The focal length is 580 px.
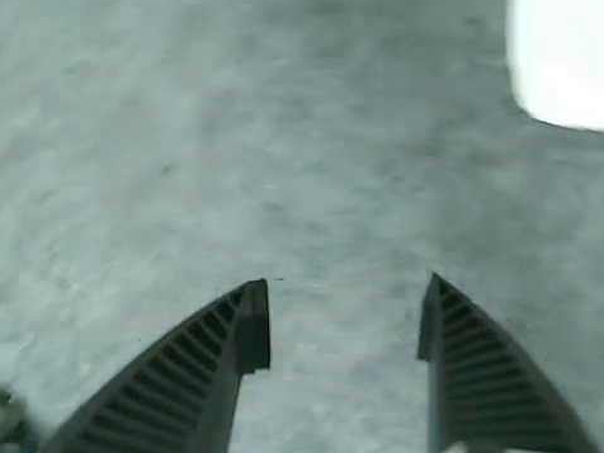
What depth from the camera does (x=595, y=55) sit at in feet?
0.65

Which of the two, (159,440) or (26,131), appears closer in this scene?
(159,440)

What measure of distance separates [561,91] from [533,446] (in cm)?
15.4

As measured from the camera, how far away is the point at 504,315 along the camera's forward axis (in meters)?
0.23

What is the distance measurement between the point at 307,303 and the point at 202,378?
0.442ft

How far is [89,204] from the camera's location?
0.761ft

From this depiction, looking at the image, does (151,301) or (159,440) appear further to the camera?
(151,301)

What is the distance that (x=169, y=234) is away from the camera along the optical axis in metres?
0.23

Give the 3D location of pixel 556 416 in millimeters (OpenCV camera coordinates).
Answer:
(37, 28, 88)

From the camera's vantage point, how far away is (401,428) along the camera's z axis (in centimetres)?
25.0

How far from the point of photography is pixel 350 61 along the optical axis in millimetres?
206

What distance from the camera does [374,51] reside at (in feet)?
0.67

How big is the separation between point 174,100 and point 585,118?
0.15 metres

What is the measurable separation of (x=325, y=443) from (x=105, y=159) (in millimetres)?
151

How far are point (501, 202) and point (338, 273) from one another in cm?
6.8

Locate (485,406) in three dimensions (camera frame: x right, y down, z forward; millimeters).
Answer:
(28, 28, 92)

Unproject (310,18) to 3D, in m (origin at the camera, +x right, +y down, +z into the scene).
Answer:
(0.003, -0.074, 0.201)

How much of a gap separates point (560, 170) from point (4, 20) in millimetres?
216

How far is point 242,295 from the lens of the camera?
12.8 centimetres

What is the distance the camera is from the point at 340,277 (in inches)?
9.12

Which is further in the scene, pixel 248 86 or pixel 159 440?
pixel 248 86
